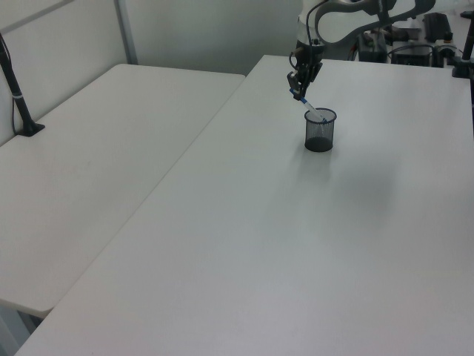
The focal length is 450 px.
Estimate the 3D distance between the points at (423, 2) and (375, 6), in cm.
9.3
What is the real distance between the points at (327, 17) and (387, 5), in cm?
12.8
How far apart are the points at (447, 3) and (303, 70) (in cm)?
40.0
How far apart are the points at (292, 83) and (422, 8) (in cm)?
40.5
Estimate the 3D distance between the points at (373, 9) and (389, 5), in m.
0.032
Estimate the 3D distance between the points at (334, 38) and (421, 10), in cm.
18.4
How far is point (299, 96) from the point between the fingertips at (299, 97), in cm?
2.2
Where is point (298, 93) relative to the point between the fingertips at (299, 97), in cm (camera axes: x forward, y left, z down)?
-2.9, 0.6, -0.5
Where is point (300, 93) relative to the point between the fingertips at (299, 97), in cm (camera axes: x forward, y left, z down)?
-3.0, 0.2, -0.7
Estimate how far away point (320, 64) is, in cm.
127.1
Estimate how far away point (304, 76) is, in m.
1.234
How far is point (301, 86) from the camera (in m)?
1.257
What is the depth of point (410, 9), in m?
0.911
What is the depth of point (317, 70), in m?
1.277
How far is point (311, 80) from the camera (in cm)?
128.6
